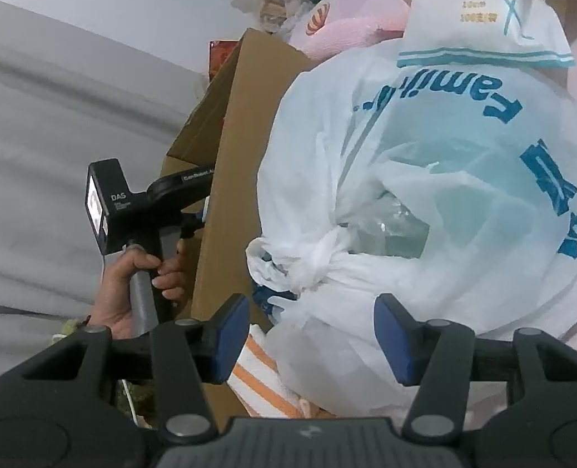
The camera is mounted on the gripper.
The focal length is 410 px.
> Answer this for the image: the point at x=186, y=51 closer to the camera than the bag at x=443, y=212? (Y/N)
N.
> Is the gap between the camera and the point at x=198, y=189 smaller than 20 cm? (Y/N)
N.
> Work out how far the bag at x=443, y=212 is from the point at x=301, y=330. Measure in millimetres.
92 mm.
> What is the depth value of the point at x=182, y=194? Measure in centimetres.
37.9 cm.
